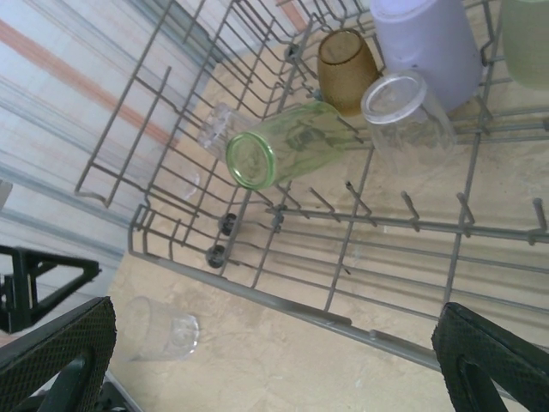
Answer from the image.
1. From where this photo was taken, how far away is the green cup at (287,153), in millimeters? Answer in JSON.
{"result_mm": 339}
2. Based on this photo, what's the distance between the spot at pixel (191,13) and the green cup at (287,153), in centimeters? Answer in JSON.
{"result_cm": 63.0}
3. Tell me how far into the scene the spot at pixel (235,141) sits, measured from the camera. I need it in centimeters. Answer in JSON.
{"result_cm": 34.5}
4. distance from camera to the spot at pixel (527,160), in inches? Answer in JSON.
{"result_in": 12.5}
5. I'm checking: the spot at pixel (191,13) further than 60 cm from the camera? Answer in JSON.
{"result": true}
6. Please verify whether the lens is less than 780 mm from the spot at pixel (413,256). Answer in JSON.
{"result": true}
